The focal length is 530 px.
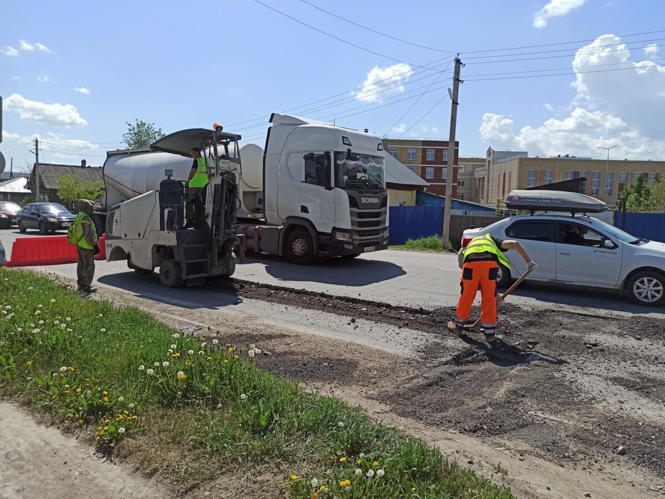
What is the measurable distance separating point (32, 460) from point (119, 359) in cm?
129

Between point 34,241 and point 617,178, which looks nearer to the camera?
point 34,241

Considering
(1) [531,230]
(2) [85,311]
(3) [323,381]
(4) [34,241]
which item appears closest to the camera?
(3) [323,381]

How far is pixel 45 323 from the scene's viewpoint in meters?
5.99

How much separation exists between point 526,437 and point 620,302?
656 centimetres

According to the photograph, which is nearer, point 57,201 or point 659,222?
point 659,222

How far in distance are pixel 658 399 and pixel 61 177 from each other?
187ft

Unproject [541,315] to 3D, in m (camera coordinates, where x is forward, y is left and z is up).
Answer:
(8.23, -3.25, -1.04)

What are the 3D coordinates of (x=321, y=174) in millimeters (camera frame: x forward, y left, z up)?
(13016, 266, 1843)

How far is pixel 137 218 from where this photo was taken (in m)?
10.9

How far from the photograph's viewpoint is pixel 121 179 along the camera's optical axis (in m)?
16.7

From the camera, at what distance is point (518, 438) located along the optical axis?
4180mm

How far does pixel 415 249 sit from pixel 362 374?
16.4 m

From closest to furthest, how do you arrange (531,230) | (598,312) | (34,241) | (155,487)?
(155,487)
(598,312)
(531,230)
(34,241)

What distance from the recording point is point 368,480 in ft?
9.84

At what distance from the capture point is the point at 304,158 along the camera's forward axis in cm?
1350

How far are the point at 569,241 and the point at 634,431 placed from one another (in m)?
6.32

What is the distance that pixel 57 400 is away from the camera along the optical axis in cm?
436

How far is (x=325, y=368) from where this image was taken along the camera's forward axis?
18.6ft

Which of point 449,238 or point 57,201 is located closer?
point 449,238

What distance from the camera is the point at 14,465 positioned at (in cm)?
360

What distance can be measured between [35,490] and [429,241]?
65.0 ft

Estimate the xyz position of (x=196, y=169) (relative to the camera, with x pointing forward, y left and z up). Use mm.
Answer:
(10258, 2641, 1549)
